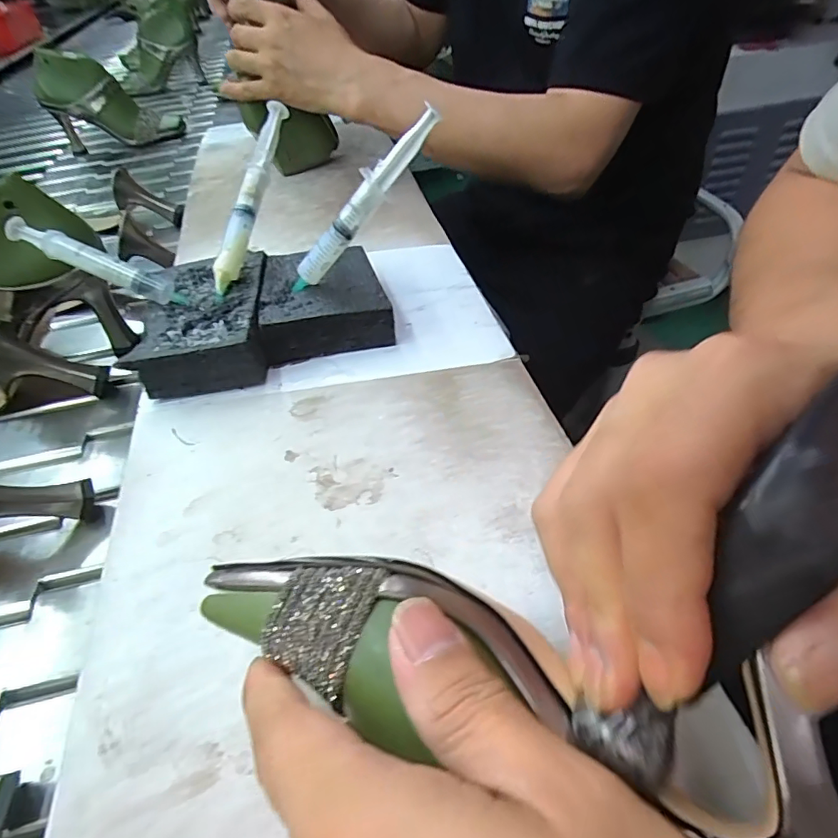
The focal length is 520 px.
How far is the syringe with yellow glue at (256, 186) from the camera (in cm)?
37.5
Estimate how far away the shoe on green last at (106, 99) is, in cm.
89.4
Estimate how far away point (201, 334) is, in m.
0.352
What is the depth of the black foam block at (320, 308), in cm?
38.1
